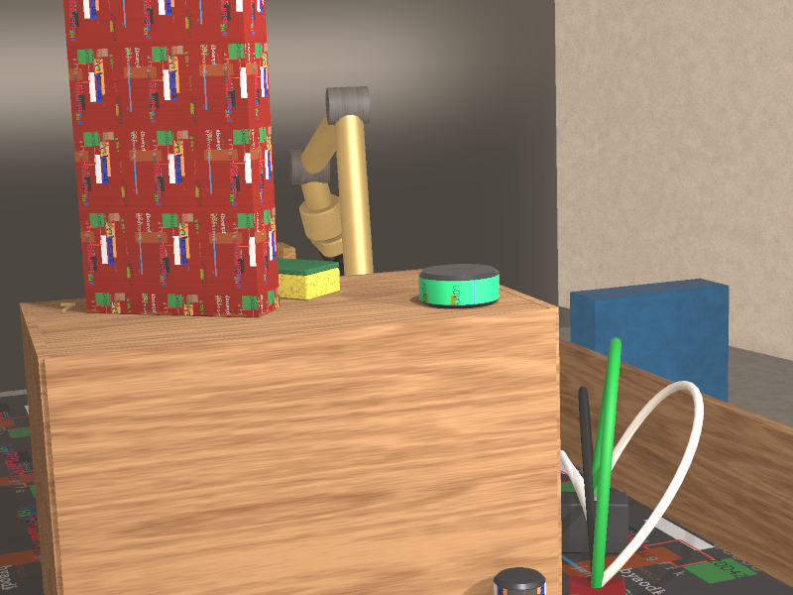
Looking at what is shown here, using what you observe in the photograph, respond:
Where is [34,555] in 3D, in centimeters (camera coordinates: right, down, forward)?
(-49.5, 35.3, 184.6)

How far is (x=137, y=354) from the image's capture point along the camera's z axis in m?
1.249

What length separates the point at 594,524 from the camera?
1562mm

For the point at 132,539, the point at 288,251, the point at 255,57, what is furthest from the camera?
the point at 288,251

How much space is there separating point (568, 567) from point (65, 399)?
77.1cm

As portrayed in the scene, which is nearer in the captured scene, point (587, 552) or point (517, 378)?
point (517, 378)

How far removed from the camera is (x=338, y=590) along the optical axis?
1351 mm

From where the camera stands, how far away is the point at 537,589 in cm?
134.9

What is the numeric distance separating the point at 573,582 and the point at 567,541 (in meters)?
0.210

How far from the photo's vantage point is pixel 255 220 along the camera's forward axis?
1366 millimetres

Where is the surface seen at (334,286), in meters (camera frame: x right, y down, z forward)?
(-0.069, -0.013, 1.508)

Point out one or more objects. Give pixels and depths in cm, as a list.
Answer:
- can (459, 286): 138.5 cm

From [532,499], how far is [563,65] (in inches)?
228.20

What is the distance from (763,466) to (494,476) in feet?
1.986

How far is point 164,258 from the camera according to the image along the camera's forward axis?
1.401 metres

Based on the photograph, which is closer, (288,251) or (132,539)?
(132,539)

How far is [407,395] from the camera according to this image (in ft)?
4.401

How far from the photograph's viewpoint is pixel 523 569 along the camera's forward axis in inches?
54.50
